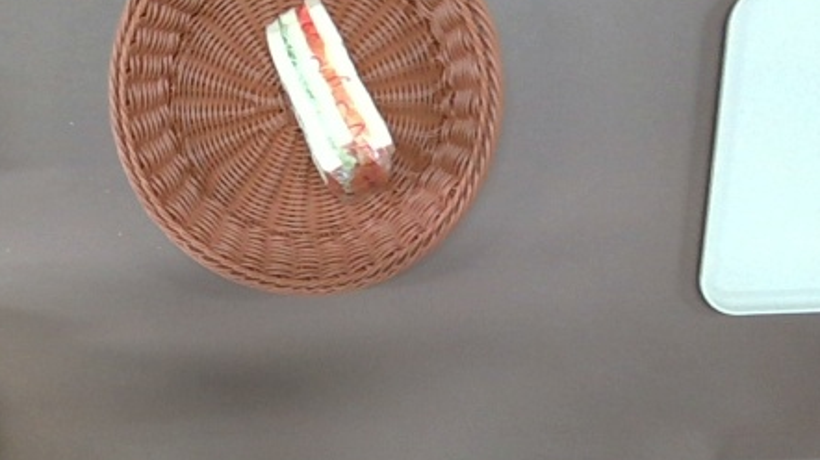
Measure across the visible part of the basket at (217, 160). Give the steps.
Physical span ≈ 29.2 cm
Opposite edges: (110, 89), (501, 89)
Span in the image = 501 - 110 = 391 px
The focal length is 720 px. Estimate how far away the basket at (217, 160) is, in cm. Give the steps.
Depth = focal length * physical span / span in the image = 720 * 29.2 / 391 = 53.8 cm
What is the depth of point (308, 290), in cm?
58.1
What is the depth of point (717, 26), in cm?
54.9
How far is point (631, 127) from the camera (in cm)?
57.6
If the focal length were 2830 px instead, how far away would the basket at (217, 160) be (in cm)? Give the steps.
Depth = focal length * physical span / span in the image = 2830 * 29.2 / 391 = 211.3 cm
